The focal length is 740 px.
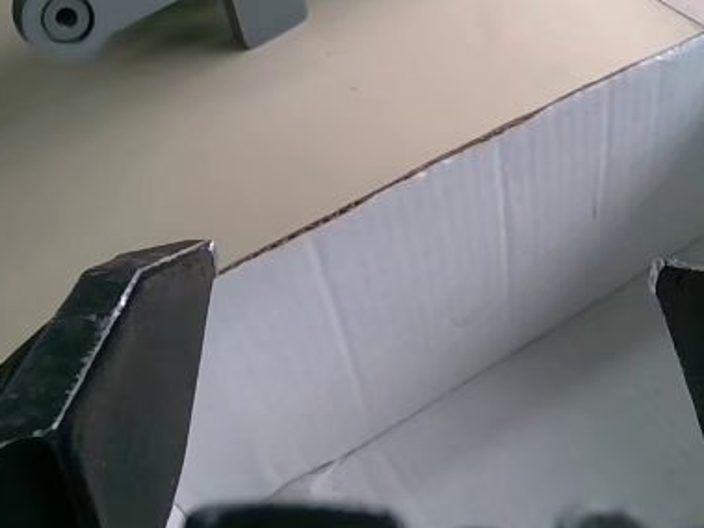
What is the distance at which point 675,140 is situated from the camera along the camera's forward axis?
0.218m

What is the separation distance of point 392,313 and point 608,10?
252mm

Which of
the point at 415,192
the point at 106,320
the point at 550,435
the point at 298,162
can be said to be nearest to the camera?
the point at 106,320

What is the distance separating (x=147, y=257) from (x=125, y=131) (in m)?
0.285

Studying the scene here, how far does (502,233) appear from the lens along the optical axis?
8.03 inches

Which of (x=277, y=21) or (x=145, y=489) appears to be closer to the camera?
(x=145, y=489)

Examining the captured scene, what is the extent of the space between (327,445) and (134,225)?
13.7 cm

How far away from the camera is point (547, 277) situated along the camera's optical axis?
0.229 m

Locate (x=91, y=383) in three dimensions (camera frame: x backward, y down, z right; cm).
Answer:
(-6.4, 1.0, -2.2)

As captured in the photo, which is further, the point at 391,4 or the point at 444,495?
the point at 391,4

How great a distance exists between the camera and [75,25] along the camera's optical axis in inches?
12.38

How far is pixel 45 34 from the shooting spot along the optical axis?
309 millimetres

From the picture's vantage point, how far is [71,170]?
0.337m

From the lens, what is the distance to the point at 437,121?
32.6cm

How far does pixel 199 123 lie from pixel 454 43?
13.2 cm

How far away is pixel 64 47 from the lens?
316 millimetres

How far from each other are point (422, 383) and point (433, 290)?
40mm

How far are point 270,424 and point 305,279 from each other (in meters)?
0.050

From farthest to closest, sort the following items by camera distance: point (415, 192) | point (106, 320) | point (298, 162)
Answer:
point (298, 162) > point (415, 192) > point (106, 320)

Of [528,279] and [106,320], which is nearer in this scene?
[106,320]

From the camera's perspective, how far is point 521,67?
34.4cm

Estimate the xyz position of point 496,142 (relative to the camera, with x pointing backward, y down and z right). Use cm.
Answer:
(-18.1, -3.1, 3.6)

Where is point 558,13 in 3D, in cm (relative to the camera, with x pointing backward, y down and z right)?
(-37.0, -13.0, 10.7)
